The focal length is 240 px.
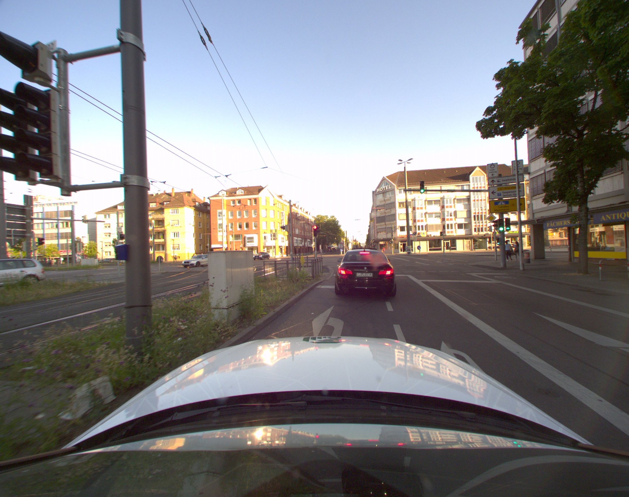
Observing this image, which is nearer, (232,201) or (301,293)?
(301,293)

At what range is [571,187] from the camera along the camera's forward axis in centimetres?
1226

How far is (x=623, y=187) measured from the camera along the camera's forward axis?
41.3 feet

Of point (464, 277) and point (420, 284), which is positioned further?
point (464, 277)

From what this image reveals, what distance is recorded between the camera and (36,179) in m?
3.03

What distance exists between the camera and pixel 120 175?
113 inches

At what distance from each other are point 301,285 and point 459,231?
2321 inches

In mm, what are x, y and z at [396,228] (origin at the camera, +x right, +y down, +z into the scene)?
(19078, -4557, 57589)

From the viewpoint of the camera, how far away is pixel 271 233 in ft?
206

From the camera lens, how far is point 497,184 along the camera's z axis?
1549 cm

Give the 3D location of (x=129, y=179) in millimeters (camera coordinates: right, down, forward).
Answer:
(-2399, -846, 2982)

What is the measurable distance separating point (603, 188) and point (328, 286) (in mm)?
17425

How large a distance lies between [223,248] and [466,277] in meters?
49.1

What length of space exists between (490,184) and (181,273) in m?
23.8

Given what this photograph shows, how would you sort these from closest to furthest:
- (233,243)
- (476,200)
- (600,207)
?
(600,207), (476,200), (233,243)

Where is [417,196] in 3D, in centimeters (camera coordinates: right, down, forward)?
(2404, -1205, 5707)

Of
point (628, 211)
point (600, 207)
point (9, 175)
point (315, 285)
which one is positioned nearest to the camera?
point (9, 175)

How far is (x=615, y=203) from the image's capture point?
1306 cm

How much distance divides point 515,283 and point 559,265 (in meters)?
8.42

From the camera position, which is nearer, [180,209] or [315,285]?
[315,285]

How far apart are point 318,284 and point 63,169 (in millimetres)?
7881

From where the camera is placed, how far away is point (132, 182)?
9.90ft

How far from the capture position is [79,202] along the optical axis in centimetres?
7553
